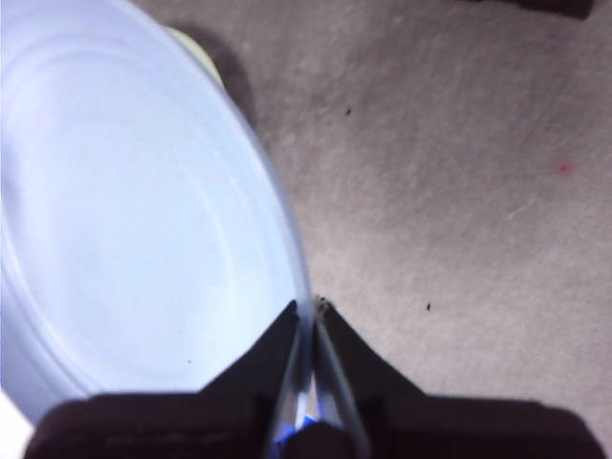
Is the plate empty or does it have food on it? The part of the plate in view is empty.
The spot at pixel (528, 101) or the plate at (124, 239), which one's closer? the plate at (124, 239)
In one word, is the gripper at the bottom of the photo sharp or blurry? Blurry
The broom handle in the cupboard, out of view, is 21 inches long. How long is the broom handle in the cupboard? 21 inches
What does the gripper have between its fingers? The rim of a plate
